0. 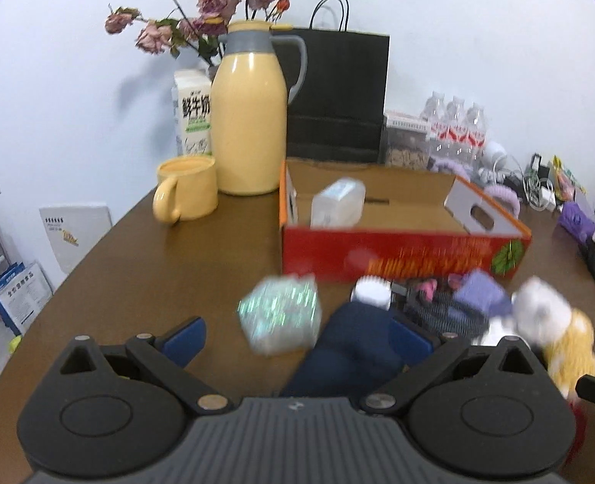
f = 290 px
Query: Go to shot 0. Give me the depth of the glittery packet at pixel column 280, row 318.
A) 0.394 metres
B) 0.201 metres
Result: B) 0.201 metres
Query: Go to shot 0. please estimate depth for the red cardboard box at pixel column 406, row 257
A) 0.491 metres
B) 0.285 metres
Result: B) 0.285 metres
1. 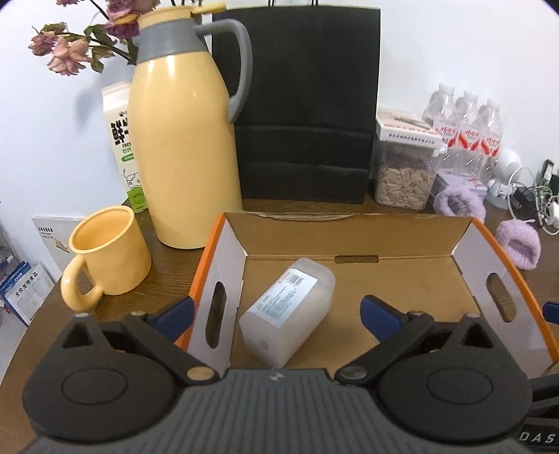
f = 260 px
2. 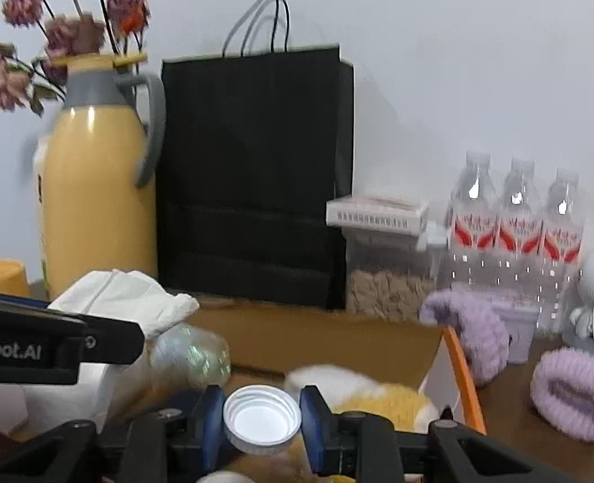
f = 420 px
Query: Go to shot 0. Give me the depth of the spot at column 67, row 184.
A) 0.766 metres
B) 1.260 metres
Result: A) 0.766 metres
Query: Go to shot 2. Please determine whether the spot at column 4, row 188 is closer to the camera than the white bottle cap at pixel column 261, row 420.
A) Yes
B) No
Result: B) No
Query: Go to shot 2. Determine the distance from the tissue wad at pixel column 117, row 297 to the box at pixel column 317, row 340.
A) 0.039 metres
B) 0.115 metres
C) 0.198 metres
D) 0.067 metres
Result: C) 0.198 metres
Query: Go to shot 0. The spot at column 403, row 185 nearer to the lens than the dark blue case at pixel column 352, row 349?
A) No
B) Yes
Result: A) No
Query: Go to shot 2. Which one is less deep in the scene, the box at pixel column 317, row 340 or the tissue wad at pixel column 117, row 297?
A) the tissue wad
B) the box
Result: A) the tissue wad
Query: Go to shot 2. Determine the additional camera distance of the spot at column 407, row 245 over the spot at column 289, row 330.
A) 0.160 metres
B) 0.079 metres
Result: B) 0.079 metres
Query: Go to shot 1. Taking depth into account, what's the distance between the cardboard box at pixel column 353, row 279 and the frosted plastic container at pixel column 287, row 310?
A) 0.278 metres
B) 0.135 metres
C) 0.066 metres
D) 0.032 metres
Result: B) 0.135 metres
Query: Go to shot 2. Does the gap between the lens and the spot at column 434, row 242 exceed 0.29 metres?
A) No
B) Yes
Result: B) Yes
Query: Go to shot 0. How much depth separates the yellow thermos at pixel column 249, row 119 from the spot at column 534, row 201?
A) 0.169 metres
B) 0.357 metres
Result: A) 0.169 metres
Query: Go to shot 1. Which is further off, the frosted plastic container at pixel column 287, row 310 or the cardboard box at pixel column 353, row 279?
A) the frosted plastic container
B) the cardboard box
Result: B) the cardboard box
